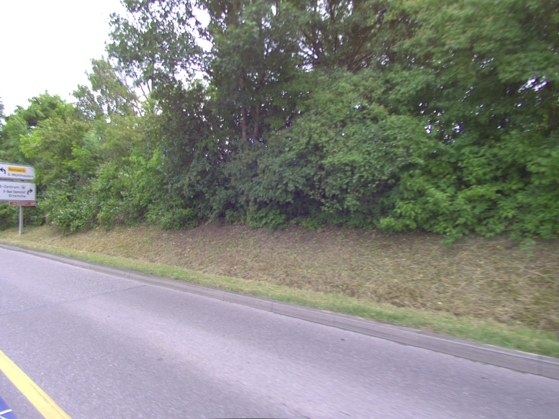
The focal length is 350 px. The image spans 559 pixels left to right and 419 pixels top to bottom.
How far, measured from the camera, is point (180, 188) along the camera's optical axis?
9808 mm

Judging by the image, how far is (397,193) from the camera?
22.8 ft

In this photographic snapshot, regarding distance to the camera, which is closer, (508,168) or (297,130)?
(508,168)

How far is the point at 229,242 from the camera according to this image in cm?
894

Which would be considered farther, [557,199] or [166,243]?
[166,243]

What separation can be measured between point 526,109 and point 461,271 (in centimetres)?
271

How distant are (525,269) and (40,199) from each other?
2036 centimetres

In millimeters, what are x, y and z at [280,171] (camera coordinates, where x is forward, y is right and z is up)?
(7187, 2, 759)

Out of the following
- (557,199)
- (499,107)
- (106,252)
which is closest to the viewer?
(557,199)

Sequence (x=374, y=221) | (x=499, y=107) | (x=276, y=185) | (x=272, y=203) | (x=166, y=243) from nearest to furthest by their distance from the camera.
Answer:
(x=499, y=107), (x=374, y=221), (x=276, y=185), (x=272, y=203), (x=166, y=243)

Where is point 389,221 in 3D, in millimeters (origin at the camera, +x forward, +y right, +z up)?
(6800, 2065, -228)

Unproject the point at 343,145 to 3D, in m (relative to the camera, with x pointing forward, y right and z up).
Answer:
(6.59, 1.19, 1.15)

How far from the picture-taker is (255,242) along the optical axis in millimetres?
8446

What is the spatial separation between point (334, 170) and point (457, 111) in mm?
2330

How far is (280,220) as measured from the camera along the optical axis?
8.52 meters

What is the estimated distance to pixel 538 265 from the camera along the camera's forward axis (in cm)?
522

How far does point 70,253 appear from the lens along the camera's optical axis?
34.2ft

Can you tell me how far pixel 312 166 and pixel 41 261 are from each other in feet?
28.2

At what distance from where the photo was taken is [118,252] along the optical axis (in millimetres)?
10866

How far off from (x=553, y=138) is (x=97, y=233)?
14.1 metres

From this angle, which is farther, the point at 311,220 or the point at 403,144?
the point at 311,220

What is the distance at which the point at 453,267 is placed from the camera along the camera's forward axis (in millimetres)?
5749

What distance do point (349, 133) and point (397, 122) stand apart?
93cm
